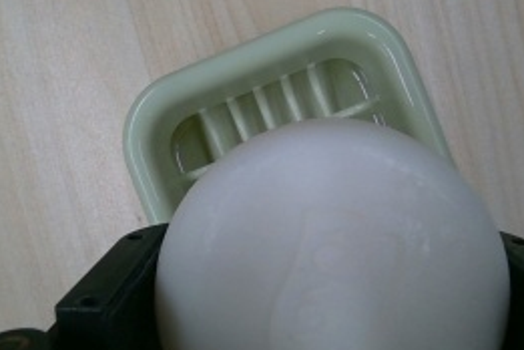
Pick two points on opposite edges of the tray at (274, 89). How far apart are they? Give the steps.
Real span ≈ 8.2 cm
Edge pixels: (123, 142), (418, 80)
Span in pixels = √((418 − 123)² + (142 − 80)²) = 301 px
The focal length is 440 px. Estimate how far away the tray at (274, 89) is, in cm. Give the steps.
Depth = focal length × real span / span in pixels = 440 × 8.2 / 301 = 12.0 cm
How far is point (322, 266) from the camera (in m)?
0.067
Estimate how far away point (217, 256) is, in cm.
7.0
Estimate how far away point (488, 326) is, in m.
0.074
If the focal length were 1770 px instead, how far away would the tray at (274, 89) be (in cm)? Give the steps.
Depth = focal length × real span / span in pixels = 1770 × 8.2 / 301 = 48.2 cm
